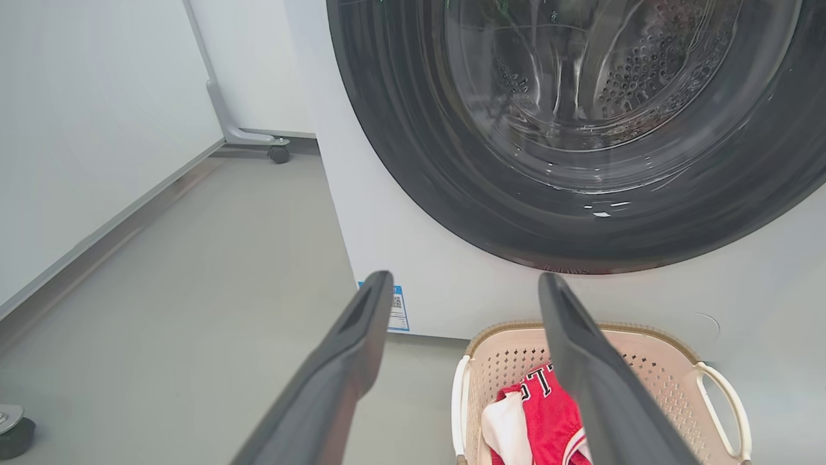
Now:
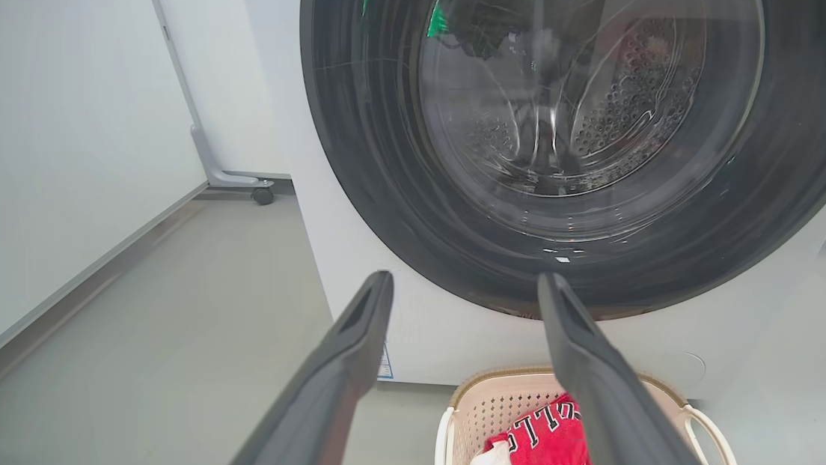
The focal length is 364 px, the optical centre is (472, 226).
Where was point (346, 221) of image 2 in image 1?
[366, 170]
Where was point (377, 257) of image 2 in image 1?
[398, 206]
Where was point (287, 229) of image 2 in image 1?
[305, 188]
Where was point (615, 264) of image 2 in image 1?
[637, 219]
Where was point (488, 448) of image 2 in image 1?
[500, 398]
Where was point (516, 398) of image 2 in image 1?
[530, 352]
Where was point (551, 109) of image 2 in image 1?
[575, 61]
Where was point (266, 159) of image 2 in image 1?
[283, 117]
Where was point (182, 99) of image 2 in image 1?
[197, 54]
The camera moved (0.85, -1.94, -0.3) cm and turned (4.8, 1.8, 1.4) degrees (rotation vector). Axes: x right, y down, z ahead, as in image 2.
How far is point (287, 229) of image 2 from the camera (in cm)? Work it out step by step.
In image 1: (305, 188)
Lens distortion: small
With the camera's turn undone = (305, 188) rotated by (-4.8, -1.8, -1.4) degrees = (291, 223)
Parallax in y = 223 - 229 = -6 px, too small to triangulate
Depth by eye ≈ 95.5 cm
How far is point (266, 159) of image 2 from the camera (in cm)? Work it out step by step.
In image 1: (283, 117)
Lens distortion: small
With the camera's turn undone = (283, 117) rotated by (-4.8, -1.8, -1.4) degrees = (270, 153)
Parallax in y = 153 - 159 = -6 px, too small to triangulate
Depth by eye ≈ 101.4 cm
